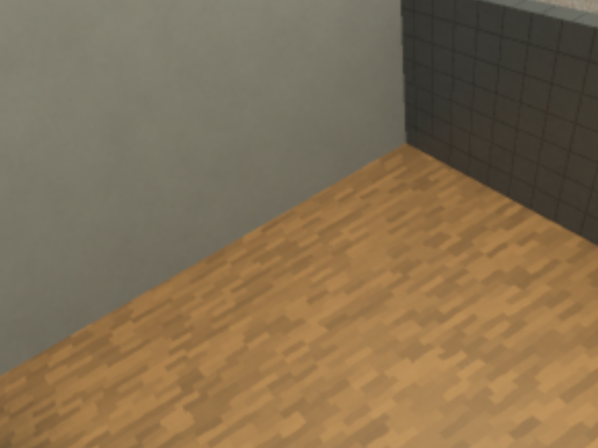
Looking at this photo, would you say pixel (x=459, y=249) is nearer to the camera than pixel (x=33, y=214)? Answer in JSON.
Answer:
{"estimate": false}
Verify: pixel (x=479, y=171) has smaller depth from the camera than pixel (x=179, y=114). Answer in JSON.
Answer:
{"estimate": false}
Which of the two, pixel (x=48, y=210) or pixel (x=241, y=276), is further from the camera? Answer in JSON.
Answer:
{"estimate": "pixel (x=241, y=276)"}
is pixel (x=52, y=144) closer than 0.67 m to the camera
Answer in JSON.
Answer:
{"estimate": true}
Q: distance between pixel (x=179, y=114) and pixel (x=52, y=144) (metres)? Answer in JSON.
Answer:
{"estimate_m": 0.138}
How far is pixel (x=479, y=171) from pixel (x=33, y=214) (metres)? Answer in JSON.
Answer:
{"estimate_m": 0.530}
